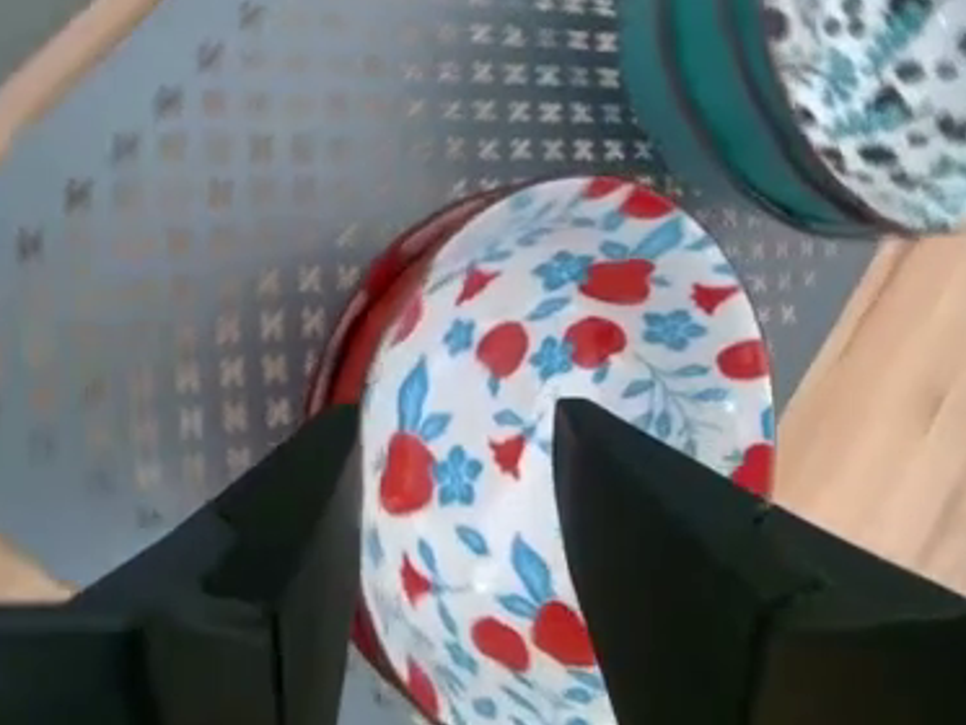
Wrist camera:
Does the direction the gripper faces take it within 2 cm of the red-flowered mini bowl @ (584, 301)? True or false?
false

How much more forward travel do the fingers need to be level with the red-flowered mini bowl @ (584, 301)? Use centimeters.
I'd say 10.3 cm.

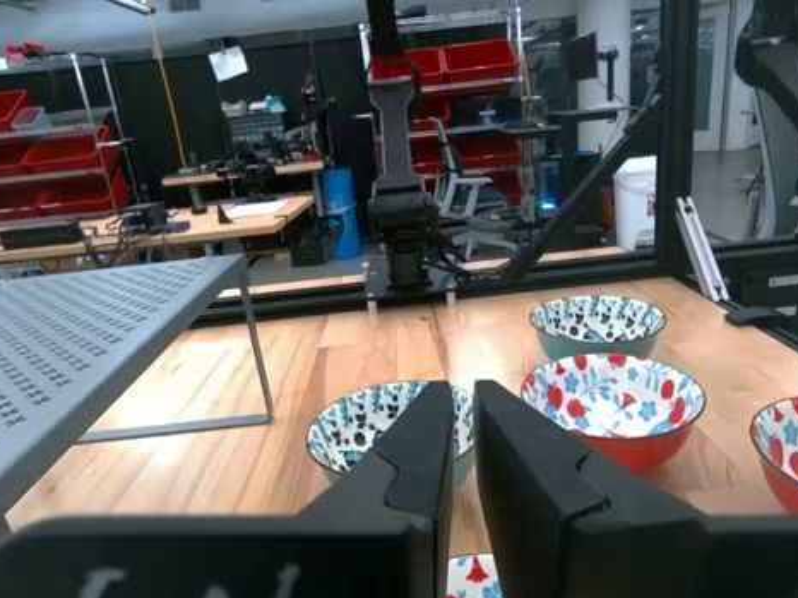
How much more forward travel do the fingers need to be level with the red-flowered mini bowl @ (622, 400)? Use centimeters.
I'd say 28.1 cm.

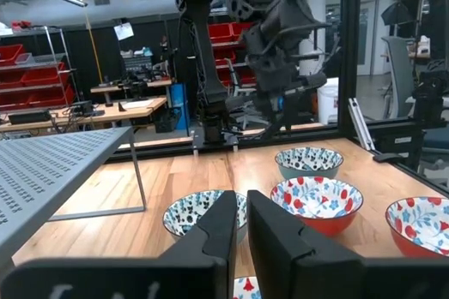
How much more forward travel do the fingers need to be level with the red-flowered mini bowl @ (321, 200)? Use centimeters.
I'd say 28.1 cm.

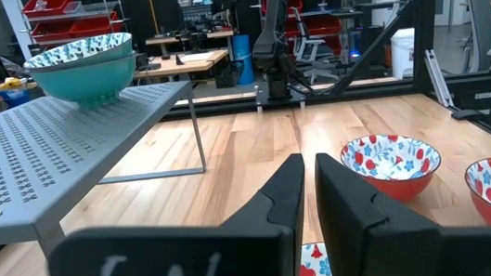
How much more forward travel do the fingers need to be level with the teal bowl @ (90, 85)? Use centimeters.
I'd say 23.5 cm.

